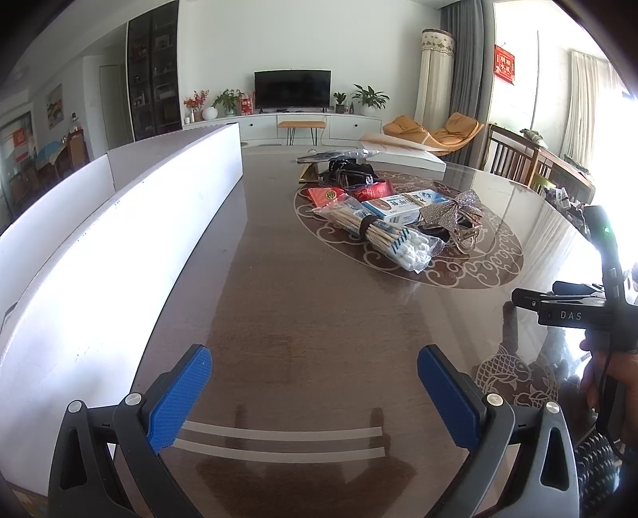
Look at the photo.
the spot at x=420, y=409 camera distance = 13 centimetres
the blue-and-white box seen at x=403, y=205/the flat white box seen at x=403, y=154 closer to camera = the blue-and-white box
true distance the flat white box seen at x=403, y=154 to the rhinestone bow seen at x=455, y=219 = 35 centimetres
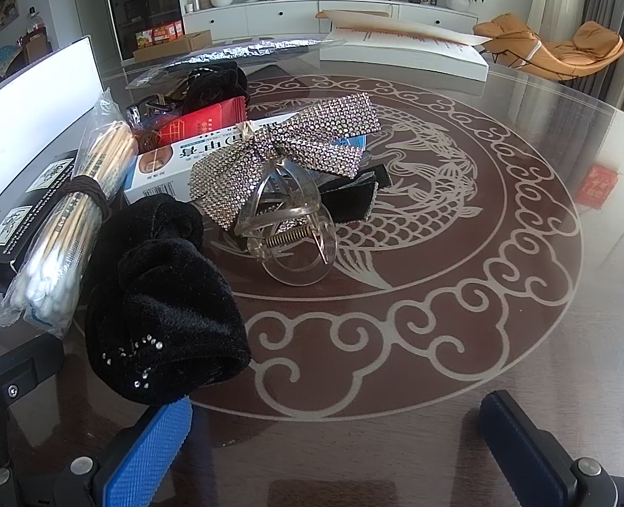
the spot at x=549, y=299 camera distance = 13 centimetres
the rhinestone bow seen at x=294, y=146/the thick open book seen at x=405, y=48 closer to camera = the rhinestone bow
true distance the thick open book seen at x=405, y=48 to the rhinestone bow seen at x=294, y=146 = 33 centimetres
